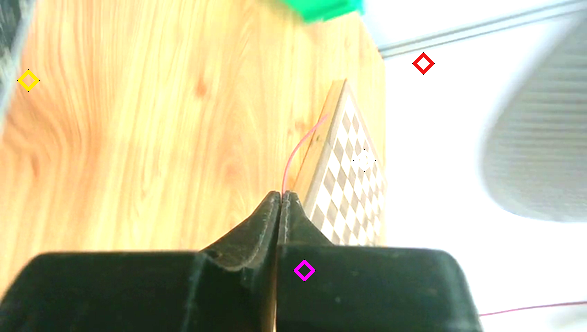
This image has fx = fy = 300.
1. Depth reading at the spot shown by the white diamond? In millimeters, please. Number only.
532
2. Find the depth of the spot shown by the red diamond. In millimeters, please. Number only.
757
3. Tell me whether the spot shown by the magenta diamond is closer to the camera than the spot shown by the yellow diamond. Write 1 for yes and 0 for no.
1
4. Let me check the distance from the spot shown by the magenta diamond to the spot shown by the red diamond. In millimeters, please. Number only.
845
